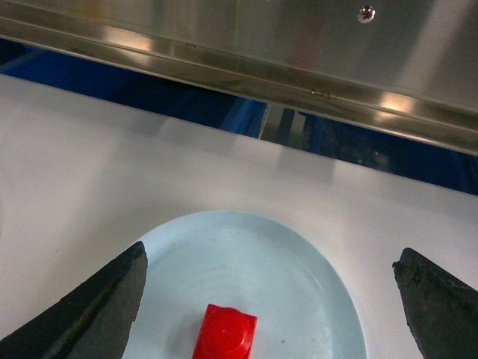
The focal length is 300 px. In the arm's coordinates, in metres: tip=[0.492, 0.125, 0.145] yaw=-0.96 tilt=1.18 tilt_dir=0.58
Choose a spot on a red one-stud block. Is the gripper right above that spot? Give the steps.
Red one-stud block: pixel (225, 334)
Where the gripper would land: (249, 310)
Offset right in the picture ≈ -0.013 m
Offset up in the picture ≈ -0.013 m
Picture right, in the arm's axes = (cos(yaw), sin(yaw)) = (cos(-0.96), sin(-0.96)) = (0.574, -0.819)
Picture up, in the arm's axes = (-sin(yaw), cos(yaw)) = (0.819, 0.574)
Move = offset right × picture right + offset up × picture up = -0.013 × (0.574, -0.819) + (-0.013) × (0.819, 0.574) = (-0.018, 0.003) m
Target = tip + move = (0.492, 0.125) + (-0.018, 0.003) = (0.474, 0.128) m
Distance to move = √((-0.018)² + 0.003²) = 0.018 m
Lined up (within 0.02 m)? 0.018 < 0.02, so yes
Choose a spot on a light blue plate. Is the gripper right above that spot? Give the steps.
Light blue plate: pixel (299, 276)
Where the gripper would land: (249, 310)
Offset right in the picture ≈ 0.043 m
Offset up in the picture ≈ 0.040 m
Picture right, in the arm's axes = (cos(yaw), sin(yaw)) = (cos(-0.96), sin(-0.96)) = (0.574, -0.819)
Picture up, in the arm's axes = (-sin(yaw), cos(yaw)) = (0.819, 0.574)
Move = offset right × picture right + offset up × picture up = 0.043 × (0.574, -0.819) + 0.040 × (0.819, 0.574) = (0.057, -0.012) m
Target = tip + move = (0.492, 0.125) + (0.057, -0.012) = (0.549, 0.113) m
Distance to move = √(0.057² + (-0.012)²) = 0.058 m
Lined up (within 0.02 m)? 0.058 ≥ 0.02, so no
